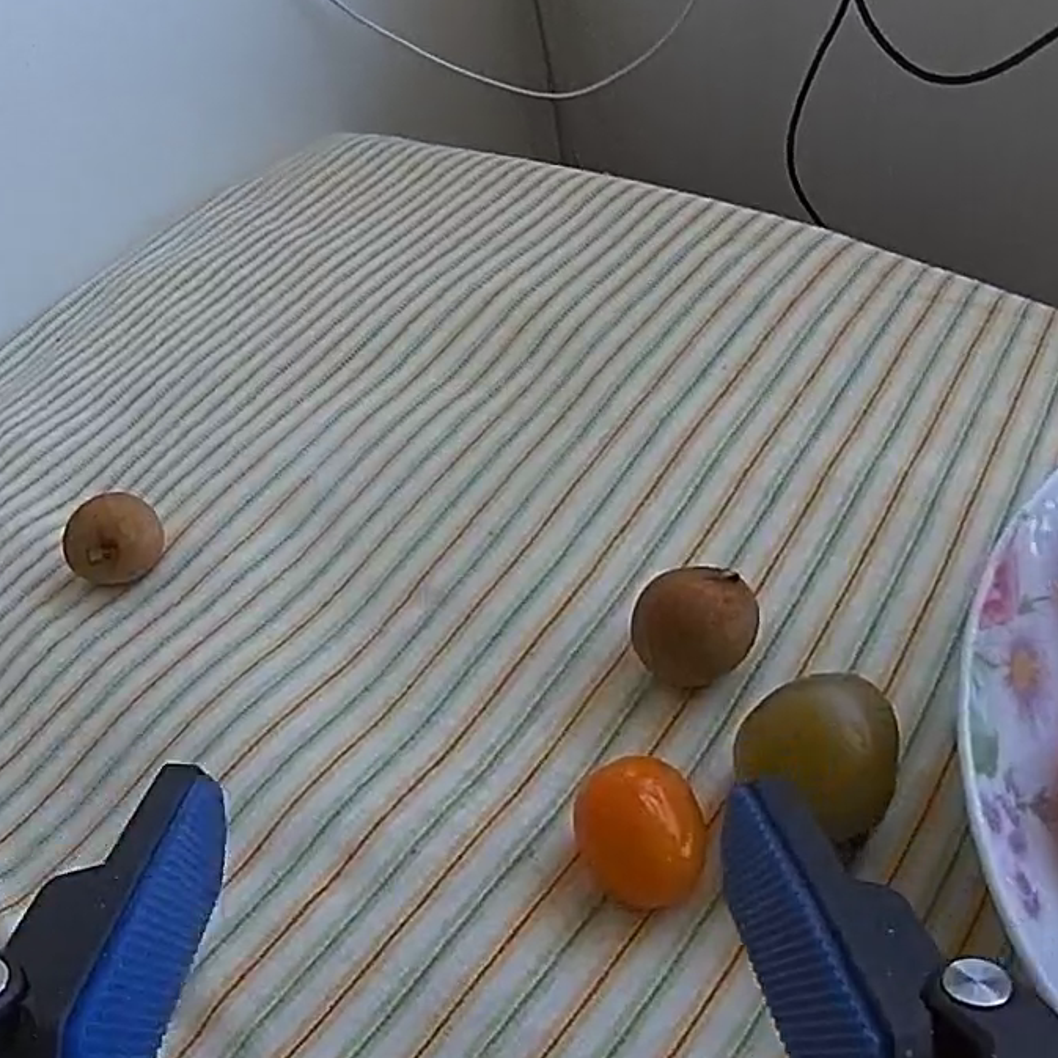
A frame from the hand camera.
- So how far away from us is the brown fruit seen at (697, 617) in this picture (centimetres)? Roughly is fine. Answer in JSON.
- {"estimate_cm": 19}
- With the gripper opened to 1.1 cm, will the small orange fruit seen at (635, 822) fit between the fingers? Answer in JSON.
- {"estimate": false}
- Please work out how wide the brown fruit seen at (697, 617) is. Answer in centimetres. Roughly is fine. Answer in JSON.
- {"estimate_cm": 3}
